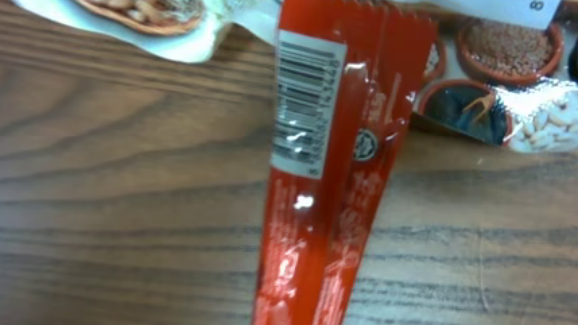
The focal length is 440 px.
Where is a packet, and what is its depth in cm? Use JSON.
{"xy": [353, 45], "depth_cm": 9.6}
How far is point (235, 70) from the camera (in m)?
0.139
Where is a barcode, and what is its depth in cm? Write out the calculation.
Position in the image: (311, 57)
Endpoints: (287, 171), (313, 37)
Size in the image = sqrt((313 - 287)^2 + (171 - 37)^2) = 136 px
True size ≈ 3.3 cm
Distance = focal length * true size / size in the image = 440 * 3.3 / 136 = 10.7 cm
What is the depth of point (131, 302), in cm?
17.4
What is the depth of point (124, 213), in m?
0.163
